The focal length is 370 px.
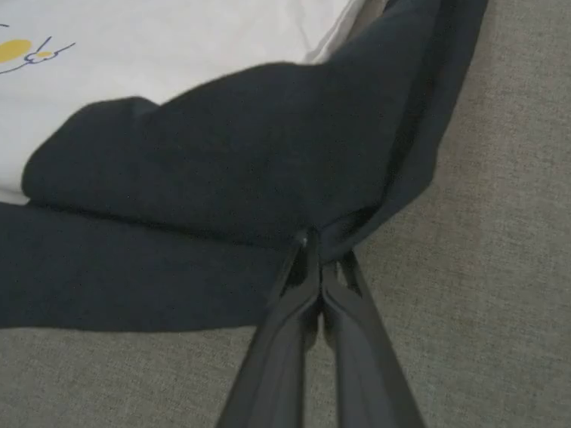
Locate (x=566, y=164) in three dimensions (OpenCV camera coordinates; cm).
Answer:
(14.0, -2.4, 17.2)

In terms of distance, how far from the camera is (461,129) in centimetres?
18.3

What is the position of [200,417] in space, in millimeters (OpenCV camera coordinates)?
(-37, 89, 172)

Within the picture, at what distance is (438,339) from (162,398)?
0.410ft

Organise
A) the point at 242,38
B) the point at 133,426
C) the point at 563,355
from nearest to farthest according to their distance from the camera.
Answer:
the point at 563,355
the point at 133,426
the point at 242,38

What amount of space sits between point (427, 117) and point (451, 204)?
4.3cm

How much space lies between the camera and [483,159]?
6.96 inches

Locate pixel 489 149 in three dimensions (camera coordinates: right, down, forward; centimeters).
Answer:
(10.3, -3.2, 17.8)

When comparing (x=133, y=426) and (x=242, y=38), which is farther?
(x=242, y=38)

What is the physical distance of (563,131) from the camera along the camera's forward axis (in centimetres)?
17.7

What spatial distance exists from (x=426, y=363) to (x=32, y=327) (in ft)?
0.600

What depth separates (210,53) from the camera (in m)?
0.207

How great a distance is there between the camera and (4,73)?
220 millimetres

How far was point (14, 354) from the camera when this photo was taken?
0.193 m

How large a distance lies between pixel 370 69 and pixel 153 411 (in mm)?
175

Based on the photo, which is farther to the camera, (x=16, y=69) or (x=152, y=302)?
(x=16, y=69)

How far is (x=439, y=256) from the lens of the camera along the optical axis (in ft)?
0.551

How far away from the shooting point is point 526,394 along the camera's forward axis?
5.94 inches

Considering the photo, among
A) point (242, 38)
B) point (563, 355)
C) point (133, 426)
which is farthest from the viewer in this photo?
point (242, 38)

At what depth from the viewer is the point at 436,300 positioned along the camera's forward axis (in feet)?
0.537

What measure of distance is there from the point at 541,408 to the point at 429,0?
199mm

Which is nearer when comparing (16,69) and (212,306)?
(212,306)
